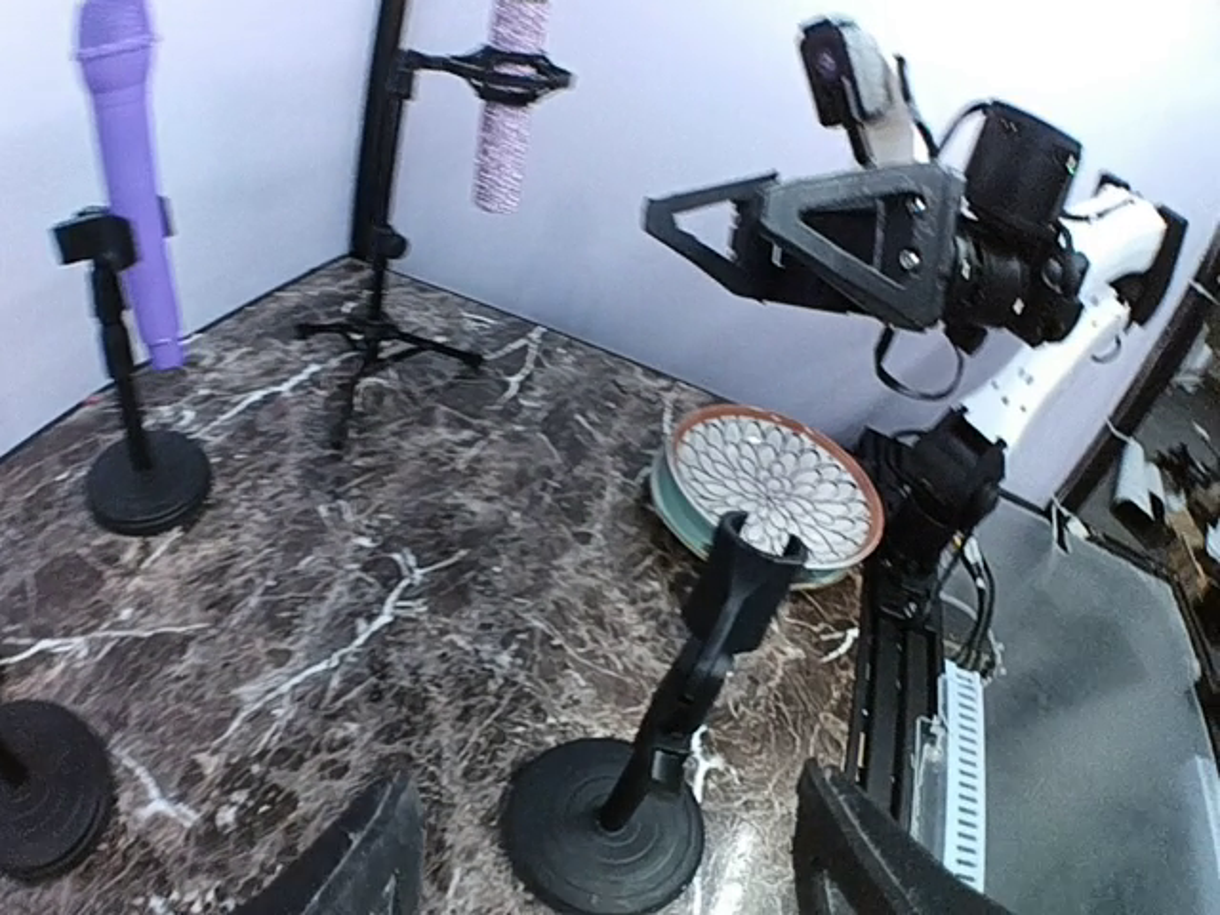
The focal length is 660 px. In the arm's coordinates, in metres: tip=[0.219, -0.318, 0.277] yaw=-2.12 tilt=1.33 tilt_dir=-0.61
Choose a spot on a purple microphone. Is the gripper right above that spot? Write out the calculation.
Purple microphone: at (117, 33)
Spot straight below the gripper: below the picture
Offset right in the picture ~ -0.265 m
Offset up in the picture ~ 0.261 m
Picture right, in the arm's axes = (cos(yaw), sin(yaw)) = (cos(-2.12), sin(-2.12)) = (-0.522, -0.853)
Picture up, in the arm's axes = (-sin(yaw), cos(yaw)) = (0.853, -0.522)
Move = offset right * picture right + offset up * picture up = -0.265 * (-0.522, -0.853) + 0.261 * (0.853, -0.522) = (0.361, 0.090) m
Goal = tip + move = (0.219, -0.318) + (0.361, 0.090) = (0.580, -0.228) m
Distance to move = sqrt(0.361**2 + 0.090**2) = 0.372 m
Lined up (within 0.02 m)? 0.372 >= 0.02, so no
